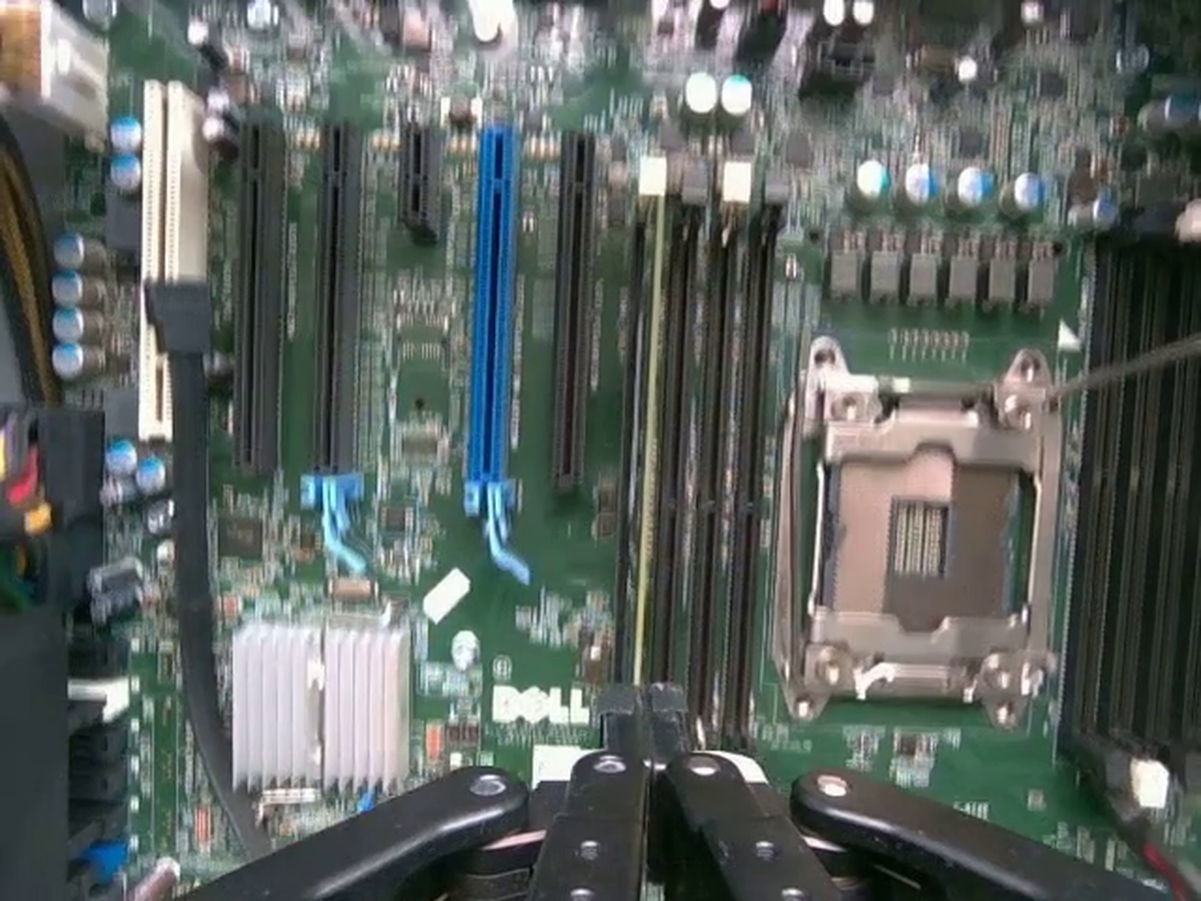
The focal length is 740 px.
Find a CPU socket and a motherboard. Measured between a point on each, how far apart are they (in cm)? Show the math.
CPU socket: at (920, 483), depth ≈ 19.7 cm
Motherboard: at (648, 323), depth ≈ 19.5 cm
Gap across the image ≈ 8.4 cm
Depth gap = 19.7 − 19.5 = 0.2 cm
Distance = √(gap across the image² + depth gap²) = √(8.4² + 0.2²) = 8.4 cm
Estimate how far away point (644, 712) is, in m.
0.14
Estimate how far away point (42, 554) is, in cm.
17.0
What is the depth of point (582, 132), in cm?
19.5
